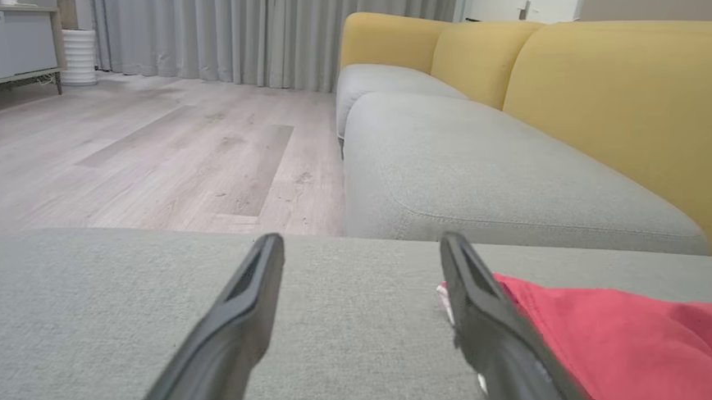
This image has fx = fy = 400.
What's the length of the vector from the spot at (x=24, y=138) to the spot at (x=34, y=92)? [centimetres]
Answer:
103.9 cm
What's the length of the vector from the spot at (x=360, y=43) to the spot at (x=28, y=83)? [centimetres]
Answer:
222.2 cm
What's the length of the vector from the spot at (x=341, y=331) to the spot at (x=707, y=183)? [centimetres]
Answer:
77.6 cm
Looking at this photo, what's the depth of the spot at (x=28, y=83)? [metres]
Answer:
2.626 m
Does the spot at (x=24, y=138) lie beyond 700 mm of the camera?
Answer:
yes
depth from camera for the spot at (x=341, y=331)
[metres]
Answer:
0.260 m
